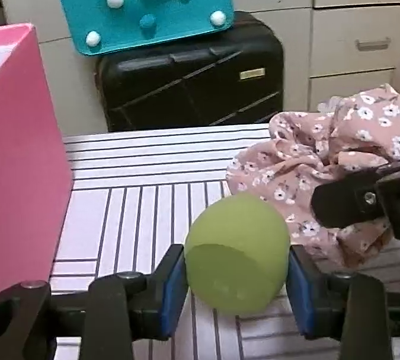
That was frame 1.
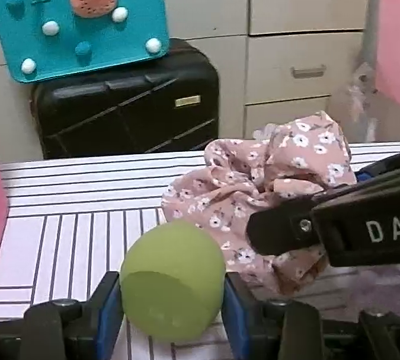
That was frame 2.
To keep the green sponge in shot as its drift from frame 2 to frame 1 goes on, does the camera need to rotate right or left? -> right
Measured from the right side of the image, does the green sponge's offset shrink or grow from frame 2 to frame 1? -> shrink
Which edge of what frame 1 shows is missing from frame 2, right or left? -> left
